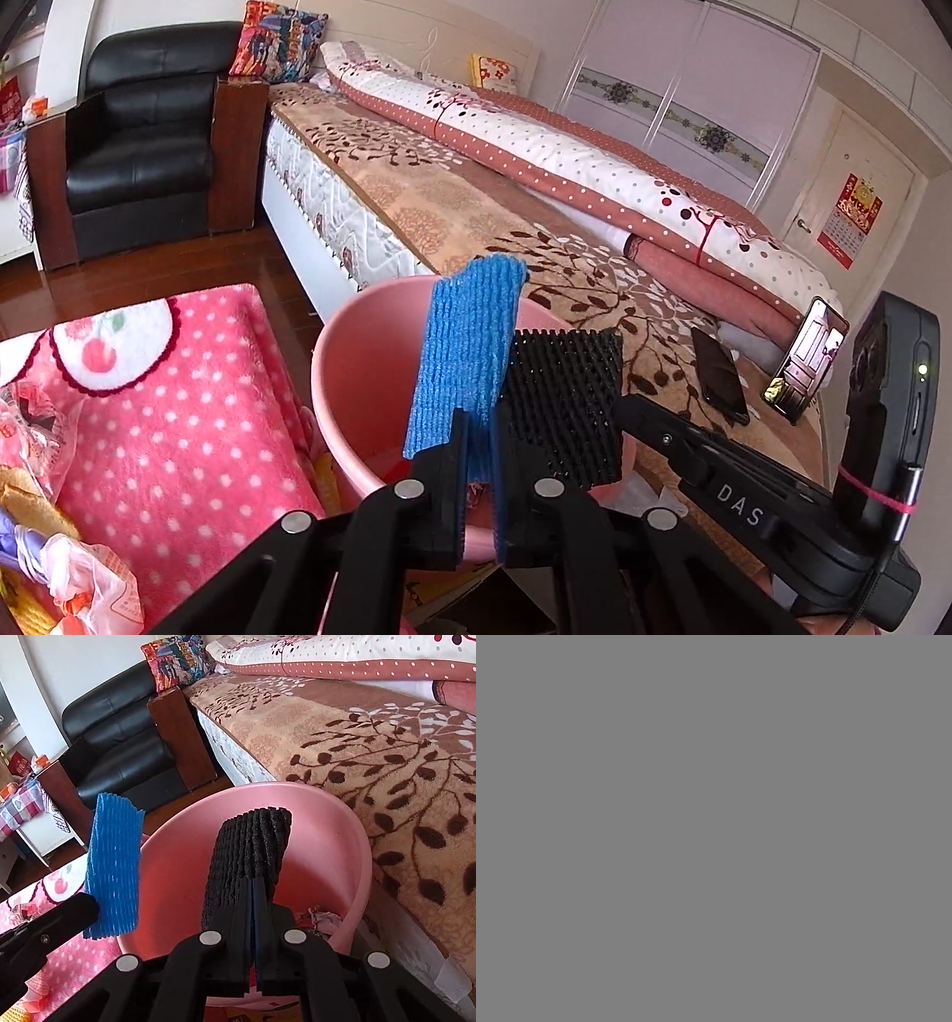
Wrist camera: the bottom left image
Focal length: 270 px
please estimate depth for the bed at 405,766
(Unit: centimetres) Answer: Roughly 23.9 cm.
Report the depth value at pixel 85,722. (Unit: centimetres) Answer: Maybe 149.0 cm.
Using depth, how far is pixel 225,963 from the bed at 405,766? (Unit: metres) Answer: Approximately 0.268 m.
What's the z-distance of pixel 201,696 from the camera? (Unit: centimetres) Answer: 106.0 cm or so.
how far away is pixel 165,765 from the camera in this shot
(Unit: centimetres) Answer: Around 128.9 cm.
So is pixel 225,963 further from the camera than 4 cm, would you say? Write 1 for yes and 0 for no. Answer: 1
